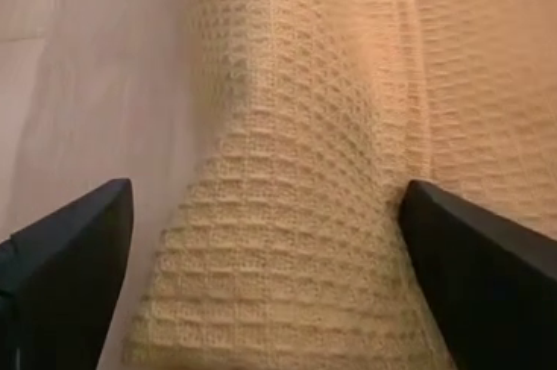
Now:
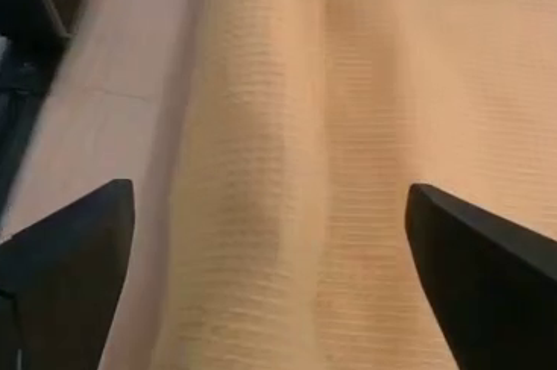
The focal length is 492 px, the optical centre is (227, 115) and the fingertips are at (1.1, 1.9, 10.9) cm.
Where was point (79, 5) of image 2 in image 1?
out of view
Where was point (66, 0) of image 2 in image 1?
out of view
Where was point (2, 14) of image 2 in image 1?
out of view
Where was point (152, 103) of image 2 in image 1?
[35, 42]
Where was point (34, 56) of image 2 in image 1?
out of view
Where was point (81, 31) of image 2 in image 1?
out of view
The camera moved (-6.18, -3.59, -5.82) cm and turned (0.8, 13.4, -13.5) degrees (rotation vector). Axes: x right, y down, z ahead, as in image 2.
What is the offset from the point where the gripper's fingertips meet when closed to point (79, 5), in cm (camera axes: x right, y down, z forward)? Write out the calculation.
Same point in image 1: out of view, so can't triangulate
Depth ≈ 20.3 cm
Right of the camera = (x - centre x) * depth / focal length = (79 - 227) * 20.3 / 492 = -6.1 cm
Down from the camera = (y - centre y) * depth / focal length = (5 - 115) * 20.3 / 492 = -4.5 cm
Offset = (right, down, depth) - fingertips = (-6.1, -4.5, 20.3) - (1.1, 1.9, 10.9) = (-7.2, -6.4, 9.4) cm
Would the fingertips close on that exact spot? no
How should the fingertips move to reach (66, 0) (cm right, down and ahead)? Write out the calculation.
Same point in image 1: out of view, so can't triangulate
Depth ≈ 18.9 cm
Right of the camera = (x - centre x) * depth / focal length = (66 - 227) * 18.9 / 492 = -6.2 cm
Down from the camera = (y - centre y) * depth / focal length = (0 - 115) * 18.9 / 492 = -4.4 cm
Offset = (right, down, depth) - fingertips = (-6.2, -4.4, 18.9) - (1.1, 1.9, 10.9) = (-7.3, -6.3, 8.0) cm
Would the fingertips close on that exact spot? no
